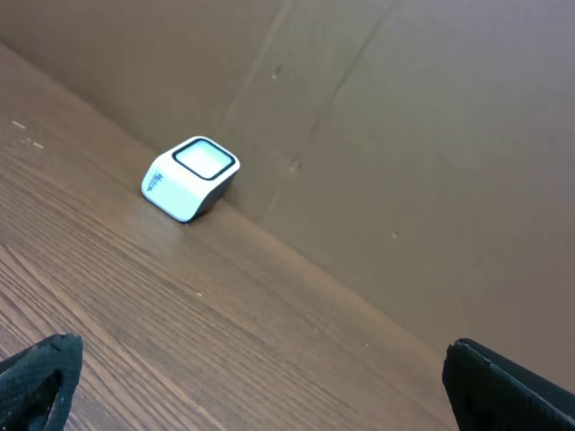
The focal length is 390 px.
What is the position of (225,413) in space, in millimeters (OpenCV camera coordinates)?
(-51, 162, 314)

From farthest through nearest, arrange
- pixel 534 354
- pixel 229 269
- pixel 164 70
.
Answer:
1. pixel 164 70
2. pixel 534 354
3. pixel 229 269

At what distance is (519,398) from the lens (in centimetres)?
7.1

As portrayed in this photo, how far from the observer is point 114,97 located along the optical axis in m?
0.734

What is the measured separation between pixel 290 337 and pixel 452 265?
301mm

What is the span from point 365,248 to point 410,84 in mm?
260

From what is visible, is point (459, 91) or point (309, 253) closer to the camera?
point (459, 91)

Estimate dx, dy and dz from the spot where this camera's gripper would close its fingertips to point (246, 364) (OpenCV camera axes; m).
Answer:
(-0.034, 0.110, 0.280)

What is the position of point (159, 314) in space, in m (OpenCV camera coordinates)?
(-0.123, 0.095, 0.367)

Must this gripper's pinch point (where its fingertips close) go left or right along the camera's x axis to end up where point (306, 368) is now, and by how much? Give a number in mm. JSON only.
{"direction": "right", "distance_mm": 26}

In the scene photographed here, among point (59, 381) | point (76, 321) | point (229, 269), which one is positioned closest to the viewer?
point (59, 381)

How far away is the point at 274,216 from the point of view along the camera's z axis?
68.2 centimetres

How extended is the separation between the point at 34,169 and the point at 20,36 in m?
0.520

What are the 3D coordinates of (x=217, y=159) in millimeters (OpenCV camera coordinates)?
(-106, -84, 580)

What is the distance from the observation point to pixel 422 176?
0.598 metres

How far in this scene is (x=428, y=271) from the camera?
0.623m

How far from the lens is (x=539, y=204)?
1.837ft

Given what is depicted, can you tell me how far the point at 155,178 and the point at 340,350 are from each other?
33.4 centimetres

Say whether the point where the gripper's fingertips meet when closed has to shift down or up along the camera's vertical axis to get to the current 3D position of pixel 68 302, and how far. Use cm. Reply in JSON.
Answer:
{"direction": "down", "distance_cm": 4.0}

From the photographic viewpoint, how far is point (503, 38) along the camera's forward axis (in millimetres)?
532

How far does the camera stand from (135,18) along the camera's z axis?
27.10 inches

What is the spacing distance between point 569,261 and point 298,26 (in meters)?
0.522

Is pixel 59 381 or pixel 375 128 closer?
pixel 59 381

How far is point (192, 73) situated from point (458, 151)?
45.5cm

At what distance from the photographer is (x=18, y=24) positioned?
771 millimetres

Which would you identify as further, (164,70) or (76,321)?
(164,70)

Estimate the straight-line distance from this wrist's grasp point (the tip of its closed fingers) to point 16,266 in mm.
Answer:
320
